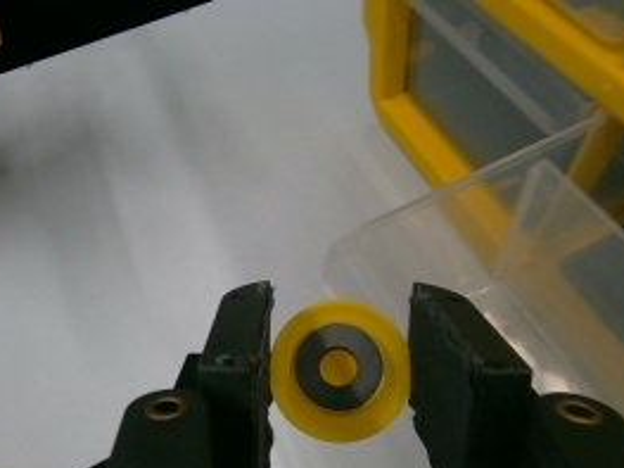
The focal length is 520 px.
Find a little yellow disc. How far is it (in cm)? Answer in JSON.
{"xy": [340, 350], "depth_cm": 9.0}
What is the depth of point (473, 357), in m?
0.071
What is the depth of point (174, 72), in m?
0.365
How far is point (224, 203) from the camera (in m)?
0.298
